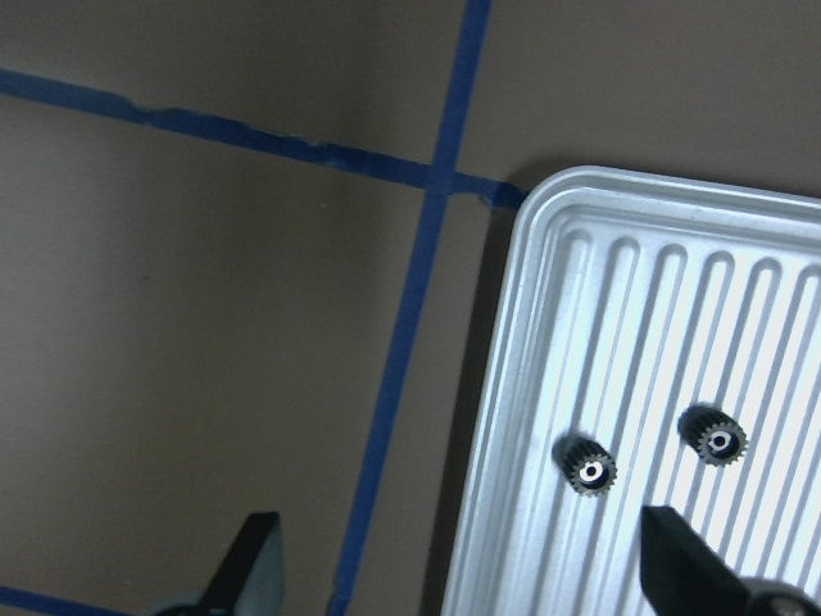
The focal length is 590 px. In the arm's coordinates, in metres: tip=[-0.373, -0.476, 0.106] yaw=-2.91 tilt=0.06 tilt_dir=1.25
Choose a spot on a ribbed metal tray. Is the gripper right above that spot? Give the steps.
Ribbed metal tray: pixel (660, 294)
Going straight down, the gripper lands at: (448, 405)
Error right in the image ~ 0.090 m
Error up in the image ~ 0.050 m
Image right, in the arm's axes = (cos(yaw), sin(yaw)) = (cos(-2.91), sin(-2.91)) = (-0.973, -0.230)
Image up, in the arm's axes = (-sin(yaw), cos(yaw)) = (0.230, -0.973)
Move = error right * image right + error up * image up = 0.090 * (-0.973, -0.230) + 0.050 * (0.230, -0.973) = (-0.076, -0.069) m
Goal = tip + move = (-0.373, -0.476) + (-0.076, -0.069) = (-0.449, -0.545) m
Length of the move = sqrt((-0.076)**2 + (-0.069)**2) = 0.103 m
Lined up (within 0.02 m)? 0.103 >= 0.02, so no
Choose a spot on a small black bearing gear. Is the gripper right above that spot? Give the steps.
Small black bearing gear: pixel (711, 430)
Going straight down, the gripper lands at: (448, 405)
Error right in the image ~ 0.110 m
Error up in the image ~ -0.007 m
Image right, in the arm's axes = (cos(yaw), sin(yaw)) = (cos(-2.91), sin(-2.91)) = (-0.973, -0.230)
Image up, in the arm's axes = (-sin(yaw), cos(yaw)) = (0.230, -0.973)
Move = error right * image right + error up * image up = 0.110 * (-0.973, -0.230) + (-0.007) * (0.230, -0.973) = (-0.109, -0.018) m
Goal = tip + move = (-0.373, -0.476) + (-0.109, -0.018) = (-0.482, -0.494) m
Length of the move = sqrt((-0.109)**2 + (-0.018)**2) = 0.110 m
Lined up (within 0.02 m)? 0.110 >= 0.02, so no
